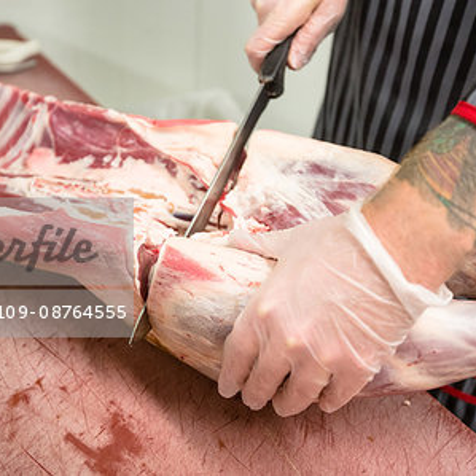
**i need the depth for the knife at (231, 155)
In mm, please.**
Approximately 764 millimeters.

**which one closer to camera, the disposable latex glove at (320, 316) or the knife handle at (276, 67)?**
The disposable latex glove is in front.

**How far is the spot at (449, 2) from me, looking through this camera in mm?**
I'd say 726 millimeters.

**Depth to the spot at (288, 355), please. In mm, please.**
Estimated at 619 millimeters.

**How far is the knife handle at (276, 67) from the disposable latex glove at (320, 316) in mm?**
About 304 millimeters, straight-line.

